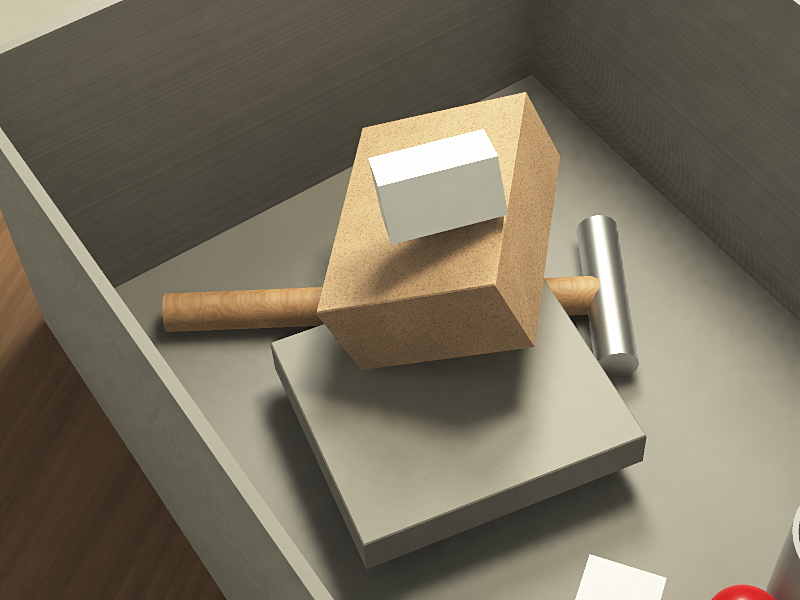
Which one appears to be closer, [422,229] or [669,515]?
[422,229]

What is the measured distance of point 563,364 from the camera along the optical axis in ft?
2.664

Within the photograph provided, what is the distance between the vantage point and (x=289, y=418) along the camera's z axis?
849 mm

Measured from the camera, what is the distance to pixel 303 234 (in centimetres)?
93.9

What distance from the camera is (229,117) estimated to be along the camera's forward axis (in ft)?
2.857

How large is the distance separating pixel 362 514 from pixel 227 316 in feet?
0.599

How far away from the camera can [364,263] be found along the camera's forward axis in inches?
30.85

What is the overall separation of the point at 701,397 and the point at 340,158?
0.976 feet

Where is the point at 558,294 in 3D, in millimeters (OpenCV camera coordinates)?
(99, -3, 871)

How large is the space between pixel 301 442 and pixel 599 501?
0.593 feet

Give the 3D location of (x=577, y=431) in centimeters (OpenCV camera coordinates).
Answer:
(10.0, 7.4, 78.1)

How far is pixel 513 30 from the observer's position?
0.978 metres

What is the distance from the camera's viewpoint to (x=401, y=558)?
0.789 m

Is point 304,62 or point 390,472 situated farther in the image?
point 304,62

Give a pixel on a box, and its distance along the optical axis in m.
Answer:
(448, 269), 0.751 m

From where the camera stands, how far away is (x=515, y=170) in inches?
30.69

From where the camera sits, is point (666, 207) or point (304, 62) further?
point (666, 207)

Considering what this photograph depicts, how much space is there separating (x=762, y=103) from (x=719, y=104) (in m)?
0.040
